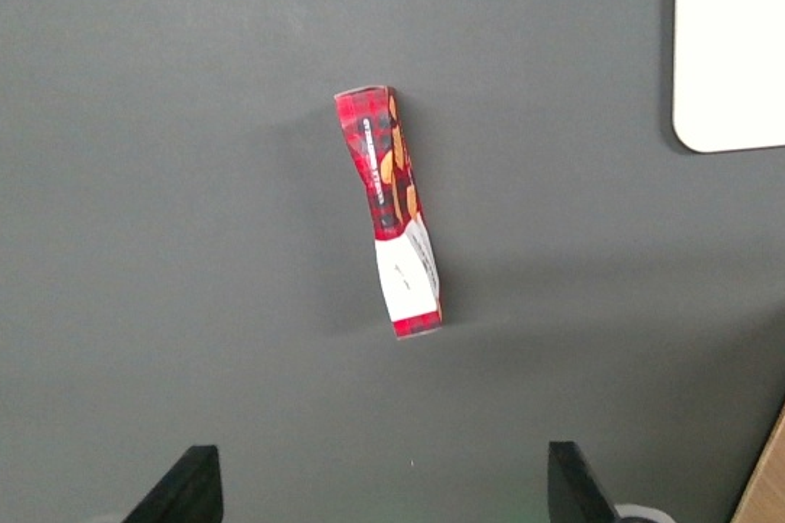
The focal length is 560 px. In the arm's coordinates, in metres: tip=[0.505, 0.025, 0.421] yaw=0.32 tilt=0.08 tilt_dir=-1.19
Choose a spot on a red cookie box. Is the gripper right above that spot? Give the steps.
Red cookie box: at (393, 215)
Spot straight below the gripper: (402, 233)
Gap right in the image ≈ -0.007 m
Gap up in the image ≈ 0.017 m
Image right, in the arm's axes = (cos(yaw), sin(yaw)) = (cos(0.32), sin(0.32)) = (0.949, 0.315)
Image up, in the arm's axes = (-sin(yaw), cos(yaw)) = (-0.315, 0.949)
Move = gap right × image right + gap up × image up = -0.007 × (0.949, 0.315) + 0.017 × (-0.315, 0.949) = (-0.012, 0.014) m
Target = tip + move = (0.505, 0.025) + (-0.012, 0.014) = (0.493, 0.039) m
Length of the move = √((-0.012)² + 0.014²) = 0.018 m
Lined up (within 0.02 m)? 0.018 < 0.02, so yes
